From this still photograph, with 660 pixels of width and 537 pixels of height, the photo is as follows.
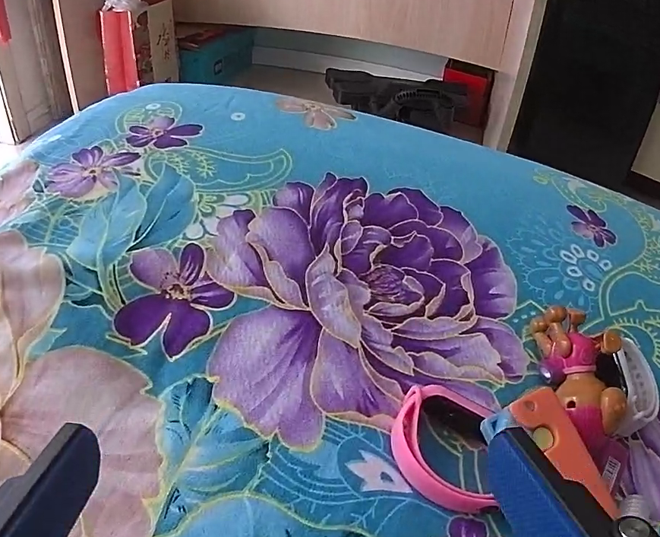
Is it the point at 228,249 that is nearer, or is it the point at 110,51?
the point at 228,249

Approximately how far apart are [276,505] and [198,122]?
0.335 meters

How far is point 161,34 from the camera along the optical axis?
3.846 ft

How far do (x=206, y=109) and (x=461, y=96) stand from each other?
1.032 meters

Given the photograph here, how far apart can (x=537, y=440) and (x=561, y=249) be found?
0.594 feet

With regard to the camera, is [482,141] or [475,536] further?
[482,141]

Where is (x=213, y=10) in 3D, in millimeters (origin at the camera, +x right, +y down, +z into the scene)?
(-377, -883, 1376)

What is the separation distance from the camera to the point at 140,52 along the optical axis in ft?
3.711

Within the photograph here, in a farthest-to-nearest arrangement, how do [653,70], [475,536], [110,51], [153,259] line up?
[110,51], [653,70], [153,259], [475,536]

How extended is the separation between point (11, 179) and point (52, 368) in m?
0.201

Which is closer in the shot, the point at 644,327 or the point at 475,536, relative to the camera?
the point at 475,536

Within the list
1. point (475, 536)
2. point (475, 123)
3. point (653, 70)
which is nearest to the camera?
point (475, 536)

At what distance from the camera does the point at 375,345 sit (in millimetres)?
240

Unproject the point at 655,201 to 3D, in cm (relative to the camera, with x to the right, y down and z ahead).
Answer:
(107.8, -23.2, 125.4)

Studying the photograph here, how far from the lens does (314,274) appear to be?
10.66 inches

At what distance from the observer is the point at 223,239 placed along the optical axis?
0.926 feet

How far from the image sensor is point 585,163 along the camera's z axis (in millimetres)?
1161

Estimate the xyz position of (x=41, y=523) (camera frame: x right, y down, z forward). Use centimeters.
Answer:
(-5.7, 5.1, 7.0)

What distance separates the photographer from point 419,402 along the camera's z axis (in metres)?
0.200

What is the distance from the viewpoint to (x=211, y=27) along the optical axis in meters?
1.439

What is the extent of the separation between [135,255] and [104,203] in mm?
75

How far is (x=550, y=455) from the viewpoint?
16.5 cm

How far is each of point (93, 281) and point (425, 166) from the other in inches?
10.37
